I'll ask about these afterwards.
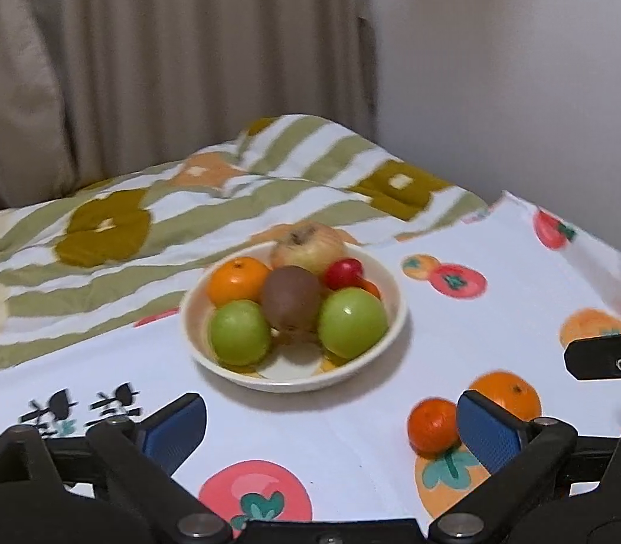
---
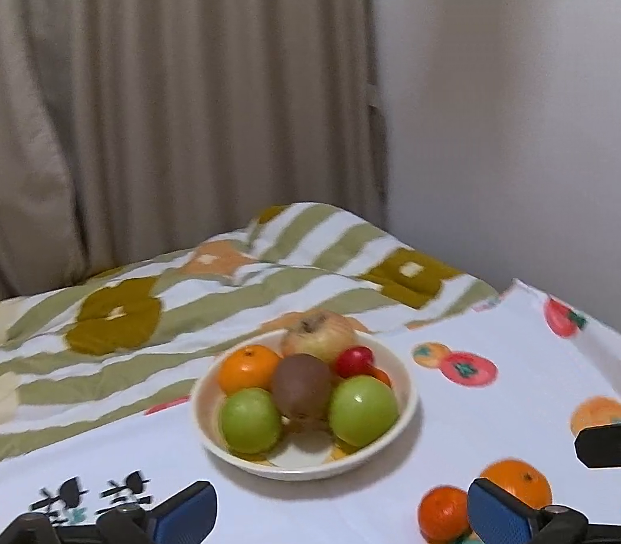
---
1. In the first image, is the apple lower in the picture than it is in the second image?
no
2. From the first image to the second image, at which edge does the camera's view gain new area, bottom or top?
top
